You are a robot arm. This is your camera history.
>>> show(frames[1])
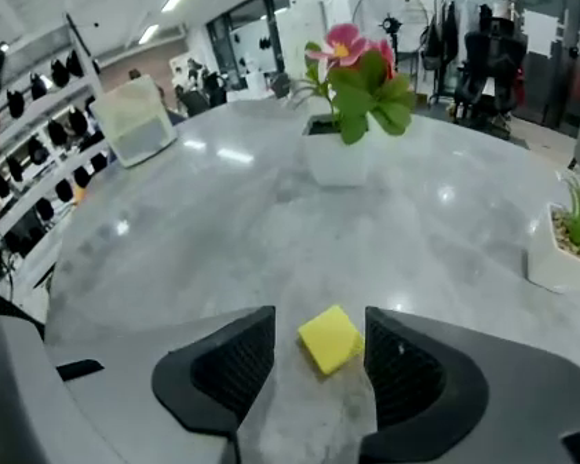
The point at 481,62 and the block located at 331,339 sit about 222 cm from each other.
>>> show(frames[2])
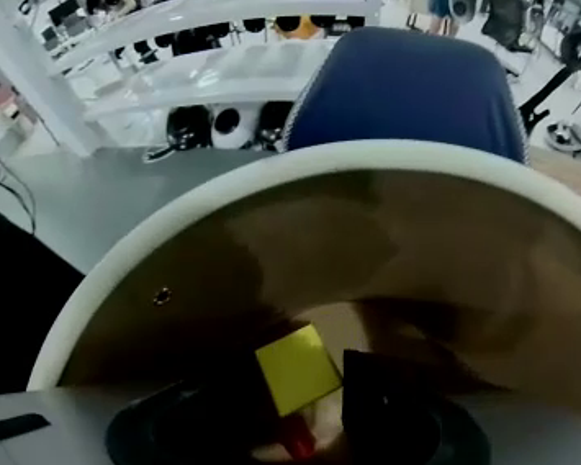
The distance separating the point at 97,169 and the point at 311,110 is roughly 185 cm.
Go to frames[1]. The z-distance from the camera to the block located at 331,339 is 11 cm.
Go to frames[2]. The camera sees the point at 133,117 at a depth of 207 cm.
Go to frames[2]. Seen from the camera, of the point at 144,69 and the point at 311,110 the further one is the point at 144,69.
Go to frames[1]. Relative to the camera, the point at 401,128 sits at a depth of 15 cm.
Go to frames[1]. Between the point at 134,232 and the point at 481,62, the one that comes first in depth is the point at 134,232.
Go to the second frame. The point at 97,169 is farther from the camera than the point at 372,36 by 119 cm.
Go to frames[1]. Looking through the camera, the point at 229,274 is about 18 cm away.
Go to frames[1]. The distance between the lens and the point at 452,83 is 202 cm.
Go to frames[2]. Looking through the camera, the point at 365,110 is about 39 cm away.
